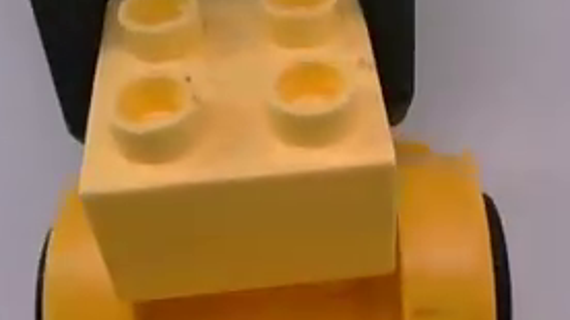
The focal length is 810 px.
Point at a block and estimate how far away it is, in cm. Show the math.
Location: (240, 151)
Opposite edges: (85, 150), (385, 118)
Size in the image = √((385 − 85)² + (150 − 118)²) = 302 px
Physical size ≈ 3.3 cm
Distance = focal length × physical size ÷ size in the image = 810 × 3.3 ÷ 302 = 8.9 cm
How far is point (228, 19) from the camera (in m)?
0.101
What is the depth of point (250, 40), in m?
0.098
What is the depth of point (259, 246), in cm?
9.1
